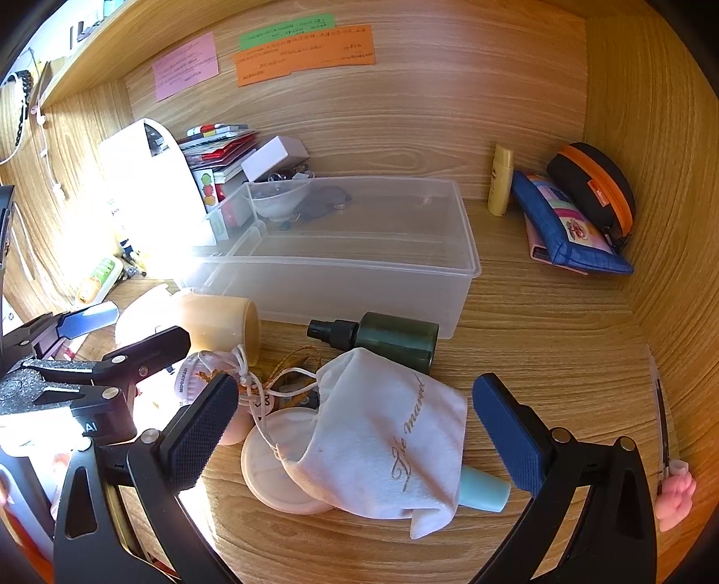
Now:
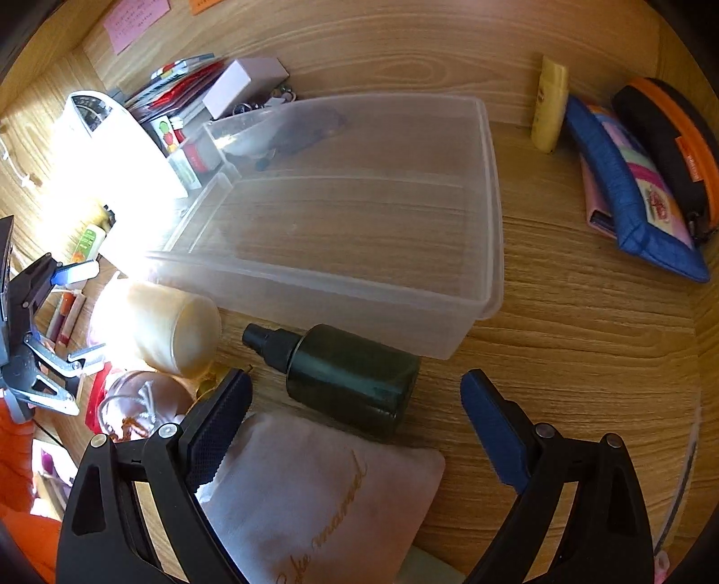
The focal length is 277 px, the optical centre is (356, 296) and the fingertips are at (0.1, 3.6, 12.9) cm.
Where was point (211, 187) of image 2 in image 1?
[246, 237]
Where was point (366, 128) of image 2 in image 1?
[366, 204]
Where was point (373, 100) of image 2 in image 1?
[372, 181]
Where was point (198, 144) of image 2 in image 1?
[233, 201]
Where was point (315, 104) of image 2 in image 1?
[330, 182]
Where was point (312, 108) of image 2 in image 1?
[328, 184]
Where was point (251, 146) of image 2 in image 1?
[278, 210]
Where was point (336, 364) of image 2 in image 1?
[387, 333]
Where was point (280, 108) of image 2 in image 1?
[306, 181]
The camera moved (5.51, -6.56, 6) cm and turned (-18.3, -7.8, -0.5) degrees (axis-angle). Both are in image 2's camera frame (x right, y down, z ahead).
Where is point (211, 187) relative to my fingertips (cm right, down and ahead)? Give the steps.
In image 1: (246, 237)
Lens distortion: too large to triangulate
Estimated depth ≈ 25.3 cm
Right of the camera ≈ -15.7 cm
Down from the camera ≈ -11.8 cm
Offset = (right, down, depth) − fingertips = (-15.7, -11.8, 25.3) − (0.1, 3.6, 12.9) = (-15.8, -15.4, 12.4) cm
Would the fingertips close on that exact spot? no
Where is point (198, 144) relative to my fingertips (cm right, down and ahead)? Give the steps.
In image 1: (233, 201)
Lens distortion: too large to triangulate
Estimated depth ≈ 21.9 cm
Right of the camera ≈ -16.3 cm
Down from the camera ≈ -15.6 cm
Offset = (right, down, depth) − fingertips = (-16.3, -15.6, 21.9) − (0.1, 3.6, 12.9) = (-16.4, -19.2, 9.0) cm
Would the fingertips close on that exact spot? no
